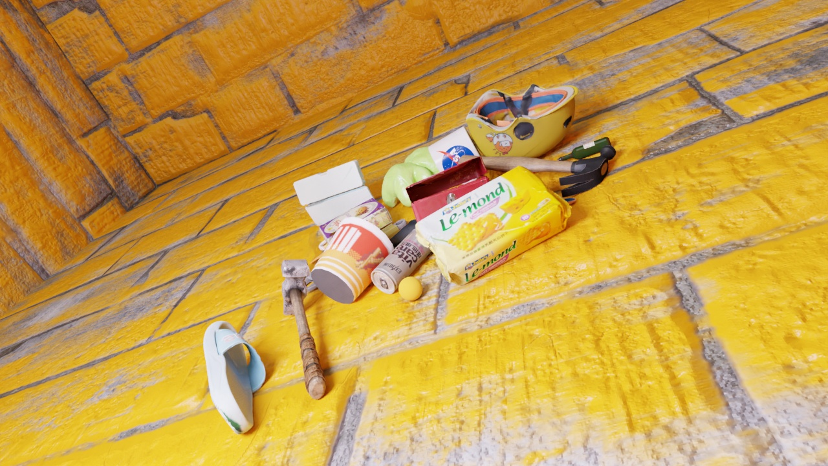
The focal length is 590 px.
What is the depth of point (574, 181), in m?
1.130
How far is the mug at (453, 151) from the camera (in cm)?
130.9
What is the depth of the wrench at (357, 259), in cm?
125.9
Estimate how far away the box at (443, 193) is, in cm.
113.6
